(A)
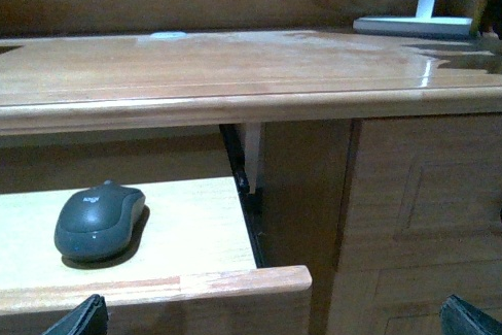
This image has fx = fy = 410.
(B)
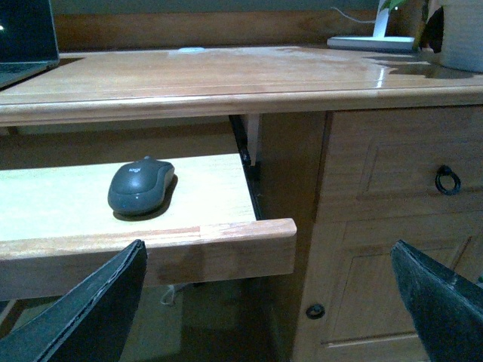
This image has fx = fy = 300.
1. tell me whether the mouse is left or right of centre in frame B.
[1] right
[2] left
[2]
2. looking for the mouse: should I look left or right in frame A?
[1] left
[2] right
[1]
